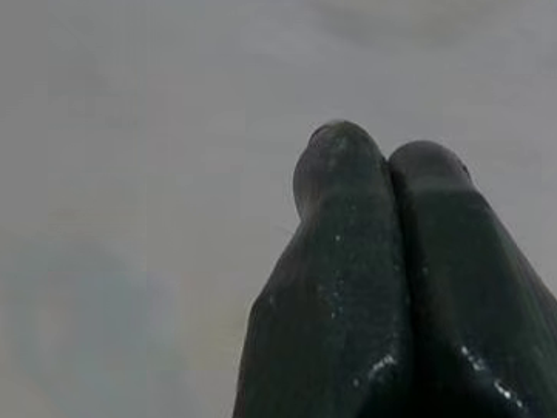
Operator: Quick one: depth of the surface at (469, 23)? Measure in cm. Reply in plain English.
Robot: The surface at (469, 23) lies at roughly 23.8 centimeters from the camera.
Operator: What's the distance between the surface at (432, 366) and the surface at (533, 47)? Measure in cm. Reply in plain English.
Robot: The surface at (432, 366) and the surface at (533, 47) are 20.7 centimeters apart.
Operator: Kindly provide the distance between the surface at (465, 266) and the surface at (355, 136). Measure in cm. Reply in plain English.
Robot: Straight-line distance, the surface at (465, 266) to the surface at (355, 136): 3.5 centimeters.
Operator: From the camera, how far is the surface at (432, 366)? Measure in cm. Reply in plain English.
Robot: The surface at (432, 366) appears at a camera distance of 6.1 centimeters.
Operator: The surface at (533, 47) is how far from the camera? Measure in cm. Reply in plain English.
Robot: The picture puts the surface at (533, 47) at a depth of 23.3 centimeters.
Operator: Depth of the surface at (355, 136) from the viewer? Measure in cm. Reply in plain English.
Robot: From the viewpoint of this photo, the surface at (355, 136) is 9.4 centimeters away.
